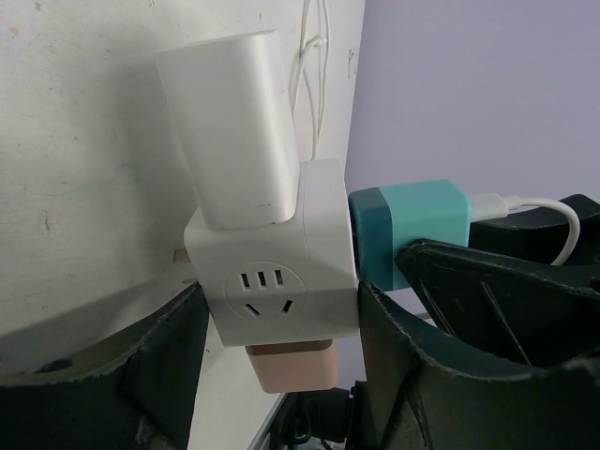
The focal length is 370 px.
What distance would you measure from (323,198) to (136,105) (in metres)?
0.076

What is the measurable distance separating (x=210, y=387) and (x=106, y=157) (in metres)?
0.161

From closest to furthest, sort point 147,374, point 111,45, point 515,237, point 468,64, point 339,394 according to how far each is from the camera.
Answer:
1. point 147,374
2. point 111,45
3. point 515,237
4. point 339,394
5. point 468,64

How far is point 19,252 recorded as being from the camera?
0.096 meters

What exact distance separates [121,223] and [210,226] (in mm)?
37

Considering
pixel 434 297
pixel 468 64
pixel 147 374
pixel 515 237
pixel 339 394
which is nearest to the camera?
pixel 147 374

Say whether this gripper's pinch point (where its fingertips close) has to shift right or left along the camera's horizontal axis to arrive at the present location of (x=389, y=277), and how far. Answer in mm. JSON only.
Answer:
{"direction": "right", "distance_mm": 42}

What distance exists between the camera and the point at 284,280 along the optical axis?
0.131 meters

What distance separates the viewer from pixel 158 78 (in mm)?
141

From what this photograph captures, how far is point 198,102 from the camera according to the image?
99mm

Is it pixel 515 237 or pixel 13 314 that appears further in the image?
pixel 515 237

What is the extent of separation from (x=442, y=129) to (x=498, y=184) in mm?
144

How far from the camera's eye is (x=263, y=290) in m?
0.133

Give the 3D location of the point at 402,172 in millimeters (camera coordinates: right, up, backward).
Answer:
(186, 108, -705)

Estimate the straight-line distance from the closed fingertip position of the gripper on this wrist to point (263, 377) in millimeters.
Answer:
54

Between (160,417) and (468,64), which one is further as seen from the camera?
(468,64)

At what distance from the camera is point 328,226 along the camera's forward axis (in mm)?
121

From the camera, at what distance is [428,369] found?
70 millimetres

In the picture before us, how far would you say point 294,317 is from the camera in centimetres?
14.0

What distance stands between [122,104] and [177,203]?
0.169 feet

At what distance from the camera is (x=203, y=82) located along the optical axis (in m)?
0.097

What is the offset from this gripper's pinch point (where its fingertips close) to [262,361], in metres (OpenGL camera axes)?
(-0.012, -0.037, -0.018)

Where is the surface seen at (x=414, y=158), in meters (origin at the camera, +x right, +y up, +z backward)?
(0.208, 0.132, -0.698)

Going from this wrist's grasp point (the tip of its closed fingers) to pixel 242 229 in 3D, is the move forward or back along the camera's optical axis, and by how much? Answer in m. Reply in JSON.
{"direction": "back", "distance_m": 0.026}

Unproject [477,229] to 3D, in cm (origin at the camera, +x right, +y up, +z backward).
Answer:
(8.5, -0.1, -17.9)

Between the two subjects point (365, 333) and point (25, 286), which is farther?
point (365, 333)

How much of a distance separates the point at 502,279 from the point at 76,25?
16.8 centimetres
